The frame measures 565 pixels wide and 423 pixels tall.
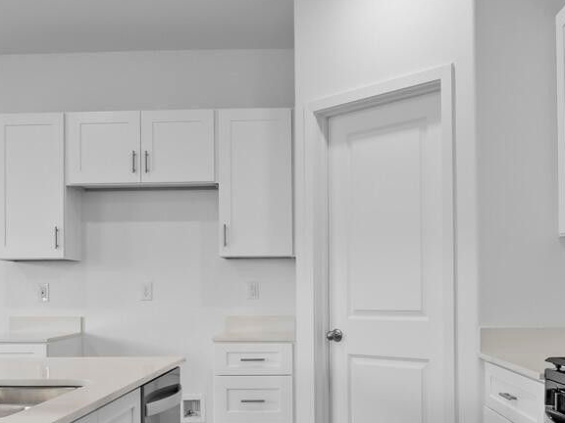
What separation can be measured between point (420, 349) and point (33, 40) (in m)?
3.17

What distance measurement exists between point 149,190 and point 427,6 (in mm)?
2294

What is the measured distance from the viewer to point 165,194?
4894 millimetres

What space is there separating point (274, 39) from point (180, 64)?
66cm

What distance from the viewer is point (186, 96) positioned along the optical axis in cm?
496

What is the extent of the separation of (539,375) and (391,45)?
1840mm

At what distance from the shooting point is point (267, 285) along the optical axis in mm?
4761

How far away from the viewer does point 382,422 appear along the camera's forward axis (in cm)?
334

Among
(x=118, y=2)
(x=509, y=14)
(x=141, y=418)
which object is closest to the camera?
(x=141, y=418)

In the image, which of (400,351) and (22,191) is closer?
(400,351)

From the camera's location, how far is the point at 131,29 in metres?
4.61

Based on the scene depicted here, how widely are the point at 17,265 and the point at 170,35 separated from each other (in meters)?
1.82

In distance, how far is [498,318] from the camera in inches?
117

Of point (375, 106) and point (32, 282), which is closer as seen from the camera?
point (375, 106)

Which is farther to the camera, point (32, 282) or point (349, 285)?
point (32, 282)

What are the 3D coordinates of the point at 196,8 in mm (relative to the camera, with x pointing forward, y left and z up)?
(4267, 479, 1119)

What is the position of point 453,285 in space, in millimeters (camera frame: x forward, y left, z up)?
(3098, -731, -323)

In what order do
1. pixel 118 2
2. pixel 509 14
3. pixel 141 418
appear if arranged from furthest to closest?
pixel 118 2 > pixel 509 14 > pixel 141 418

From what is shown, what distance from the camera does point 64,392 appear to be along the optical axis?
2.06 m

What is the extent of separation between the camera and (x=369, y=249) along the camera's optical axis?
3481mm

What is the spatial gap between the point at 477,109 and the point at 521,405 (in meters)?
1.29

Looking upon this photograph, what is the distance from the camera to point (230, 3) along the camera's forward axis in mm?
4207

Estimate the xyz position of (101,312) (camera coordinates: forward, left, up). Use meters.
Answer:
(4.83, 1.20, -0.69)
